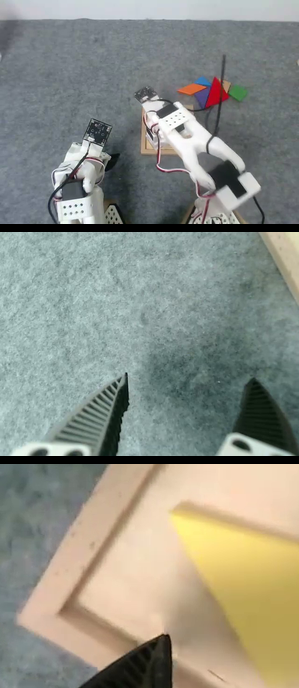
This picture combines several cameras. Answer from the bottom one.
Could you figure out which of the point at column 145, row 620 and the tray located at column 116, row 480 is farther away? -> It would be the point at column 145, row 620.
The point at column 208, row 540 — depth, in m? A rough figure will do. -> I'd say 0.11 m.
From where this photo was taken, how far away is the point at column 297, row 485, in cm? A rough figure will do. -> 11 cm, roughly.
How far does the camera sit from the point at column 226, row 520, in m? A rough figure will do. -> Looks like 0.11 m.
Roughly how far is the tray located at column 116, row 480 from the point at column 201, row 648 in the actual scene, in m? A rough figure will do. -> 0.06 m
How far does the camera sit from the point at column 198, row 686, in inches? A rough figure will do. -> Its depth is about 5 in.
